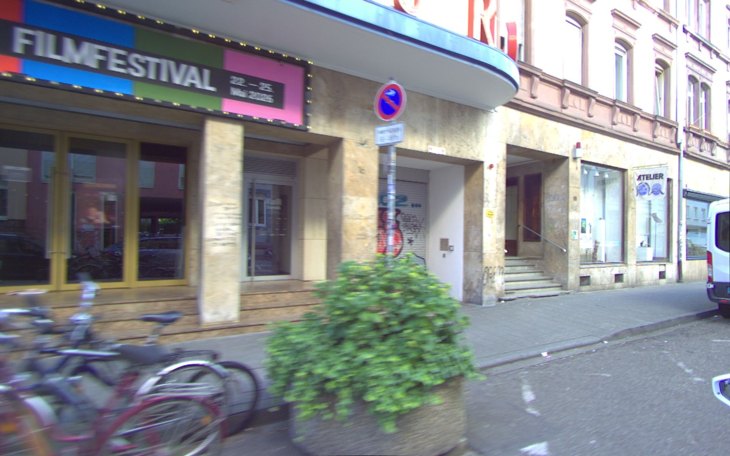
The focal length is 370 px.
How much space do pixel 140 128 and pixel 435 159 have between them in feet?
18.8

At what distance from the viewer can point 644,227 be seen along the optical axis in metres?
13.5

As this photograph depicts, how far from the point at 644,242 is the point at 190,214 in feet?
48.6

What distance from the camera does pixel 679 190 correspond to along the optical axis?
13.0 metres

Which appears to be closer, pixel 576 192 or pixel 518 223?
pixel 576 192

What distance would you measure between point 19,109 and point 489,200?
26.7 ft

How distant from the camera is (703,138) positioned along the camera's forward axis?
563 inches

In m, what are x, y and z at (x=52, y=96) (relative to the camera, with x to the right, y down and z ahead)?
(-3.93, -1.61, 4.67)

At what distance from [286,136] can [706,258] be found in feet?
29.2

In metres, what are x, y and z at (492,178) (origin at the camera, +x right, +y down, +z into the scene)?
(2.69, -1.10, 8.06)

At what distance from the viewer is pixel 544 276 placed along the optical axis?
9.97 m

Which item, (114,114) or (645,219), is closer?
(114,114)

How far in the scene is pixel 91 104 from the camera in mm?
4936

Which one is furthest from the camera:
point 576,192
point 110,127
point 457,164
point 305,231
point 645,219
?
point 645,219

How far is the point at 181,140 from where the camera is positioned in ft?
22.2

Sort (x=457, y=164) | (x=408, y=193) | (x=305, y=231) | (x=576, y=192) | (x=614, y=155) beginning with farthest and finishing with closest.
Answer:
(x=614, y=155) > (x=576, y=192) > (x=408, y=193) > (x=457, y=164) > (x=305, y=231)

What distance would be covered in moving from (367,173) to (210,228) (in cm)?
271

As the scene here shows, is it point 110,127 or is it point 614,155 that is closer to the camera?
point 110,127

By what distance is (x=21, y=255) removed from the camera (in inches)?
736

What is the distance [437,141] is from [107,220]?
5.99 m

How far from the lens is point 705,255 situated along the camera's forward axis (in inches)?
312

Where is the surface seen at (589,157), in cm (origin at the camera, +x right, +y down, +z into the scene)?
(609, -193, 1029)

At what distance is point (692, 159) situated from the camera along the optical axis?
13.7 meters
